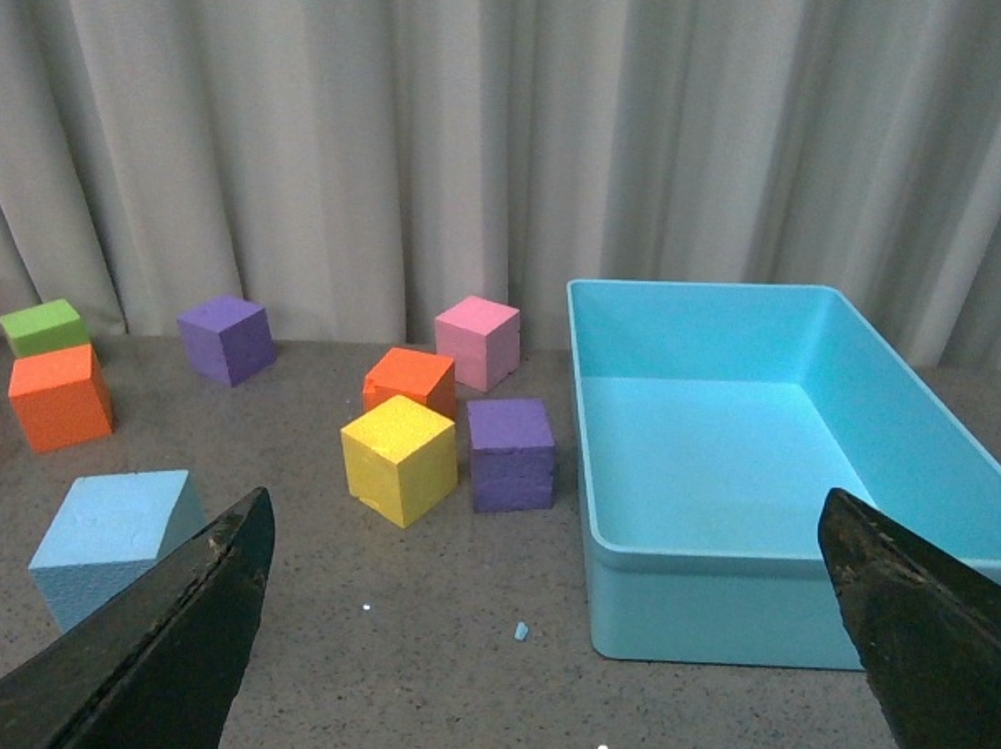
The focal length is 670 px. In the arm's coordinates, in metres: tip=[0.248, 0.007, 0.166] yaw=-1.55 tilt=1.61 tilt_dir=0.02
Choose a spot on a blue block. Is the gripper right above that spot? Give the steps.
Blue block: at (117, 525)
Spot straight below the gripper: below the picture
Offset right in the picture ≈ -0.196 m
Offset up in the picture ≈ 0.178 m
Picture right, in the arm's axes = (cos(yaw), sin(yaw)) = (cos(-1.55), sin(-1.55)) = (0.021, -1.000)
Picture up, in the arm's axes = (-sin(yaw), cos(yaw)) = (1.000, 0.021)
Move = offset right × picture right + offset up × picture up = -0.196 × (0.021, -1.000) + 0.178 × (1.000, 0.021) = (0.174, 0.200) m
Goal = tip + move = (0.248, 0.007) + (0.174, 0.200) = (0.422, 0.207) m
Length of the move = √(0.174² + 0.200²) = 0.265 m
Lined up (within 0.02 m)? 0.265 ≥ 0.02, so no
